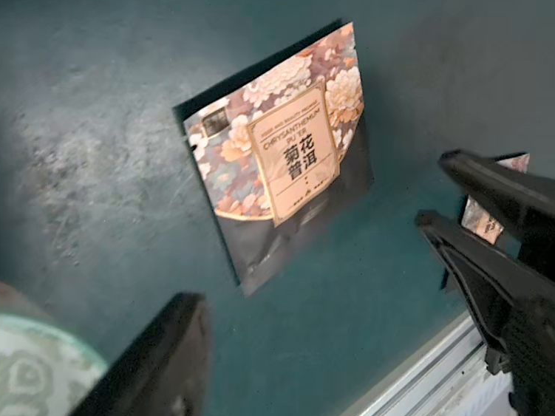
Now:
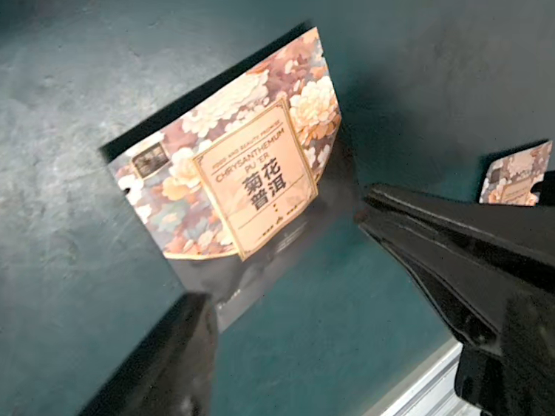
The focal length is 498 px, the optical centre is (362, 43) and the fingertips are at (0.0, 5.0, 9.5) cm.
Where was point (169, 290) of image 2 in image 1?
[213, 247]
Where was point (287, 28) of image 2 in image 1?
[327, 21]
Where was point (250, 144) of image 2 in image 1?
[292, 118]
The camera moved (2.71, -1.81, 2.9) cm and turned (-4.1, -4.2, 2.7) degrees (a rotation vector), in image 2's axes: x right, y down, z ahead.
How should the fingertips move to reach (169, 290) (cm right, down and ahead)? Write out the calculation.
Match in image 1: (213, 247)
Lens distortion: small
Corrected for the turn = (213, 247) rotated by (4.1, 4.2, -2.7) degrees = (264, 209)
Parallax in x = 264 - 169 = 95 px
Pixels from centre = 264 - 362 = -98 px
Depth = (focal length * move right - pixels from centre * move ahead) / parallax = (498 * 2.71 - (-98) * 2.9) / 95 = (1349.58 - (-284.2)) / 95 = 1633.78 / 95 = 17.2 cm
Right of the camera ~ -6.7 cm
Down from the camera ~ 8.0 cm
Offset = (right, down, depth) - fingertips = (-6.7, 8.0, 17.2) - (0.0, 5.0, 9.5) = (-6.7, 3.0, 7.7) cm
Between the fingers? no
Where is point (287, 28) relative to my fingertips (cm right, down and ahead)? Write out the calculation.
Match in image 1: (327, 21)
Lens distortion: small
Corrected for the turn = (327, 21) rotated by (4.1, 4.2, -2.7) degrees = (362, -14)
Parallax in x = 362 - 287 = 75 px
Pixels from centre = 362 - 362 = 0 px
Depth = (focal length * move right - pixels from centre * move ahead) / parallax = (498 * 2.71 - 0 * 2.9) / 75 = (1349.58 - 0) / 75 = 1349.58 / 75 = 18.0 cm
Right of the camera = (x - centre x) * depth / focal length = (287 - 362) * 18.0 / 498 = -2.7 cm
Down from the camera = (y - centre y) * depth / focal length = (28 - 43) * 18.0 / 498 = -0.5 cm
Offset = (right, down, depth) - fingertips = (-2.7, -0.5, 18.0) - (0.0, 5.0, 9.5) = (-2.7, -5.5, 8.5) cm
Between the fingers? no
